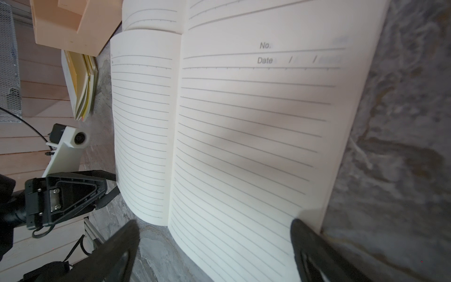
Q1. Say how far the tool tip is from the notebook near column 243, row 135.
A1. 6.1 centimetres.

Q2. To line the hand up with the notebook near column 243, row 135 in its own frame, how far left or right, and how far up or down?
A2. 1.9 centimetres right, 3.8 centimetres up.

